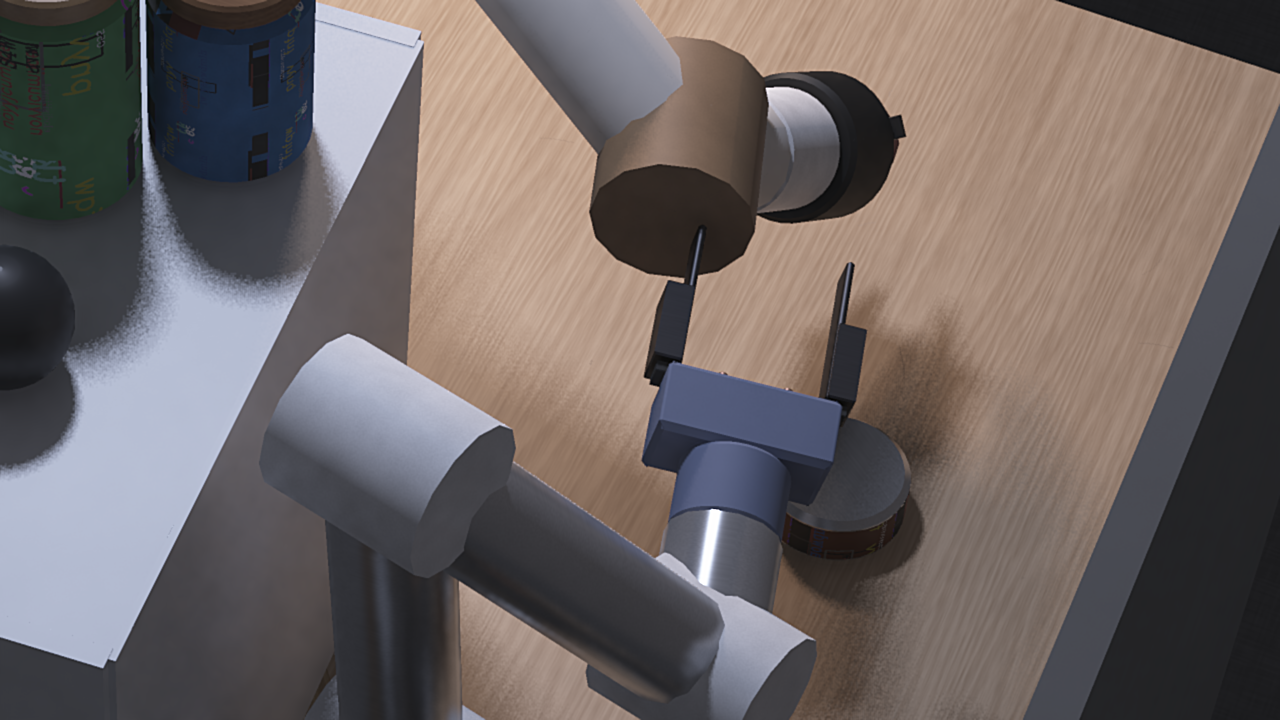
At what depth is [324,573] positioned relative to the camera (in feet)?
7.237

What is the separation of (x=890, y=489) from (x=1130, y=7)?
1.735 meters

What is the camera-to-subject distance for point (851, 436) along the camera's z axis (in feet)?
7.796

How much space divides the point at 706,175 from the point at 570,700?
32.8 cm

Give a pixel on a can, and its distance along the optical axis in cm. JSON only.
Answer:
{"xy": [853, 498], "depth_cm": 234.6}

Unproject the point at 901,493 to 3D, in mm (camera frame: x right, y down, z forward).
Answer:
(148, 76, 2353)

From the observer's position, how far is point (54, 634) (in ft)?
5.977

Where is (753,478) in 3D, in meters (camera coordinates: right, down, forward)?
(0.056, 0.059, 2.060)

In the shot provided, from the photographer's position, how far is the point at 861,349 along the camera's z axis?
2.127 meters

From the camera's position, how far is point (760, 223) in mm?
2526

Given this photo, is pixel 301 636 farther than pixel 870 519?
No

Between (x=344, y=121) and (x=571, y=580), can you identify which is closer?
(x=571, y=580)

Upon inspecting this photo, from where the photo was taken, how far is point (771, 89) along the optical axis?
2281 millimetres

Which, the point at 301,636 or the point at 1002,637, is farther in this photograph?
the point at 1002,637

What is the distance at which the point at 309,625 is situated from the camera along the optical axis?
220.6 cm

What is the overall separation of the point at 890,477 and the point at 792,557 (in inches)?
2.83

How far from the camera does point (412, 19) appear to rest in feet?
8.587

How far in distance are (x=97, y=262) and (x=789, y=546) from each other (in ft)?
1.782
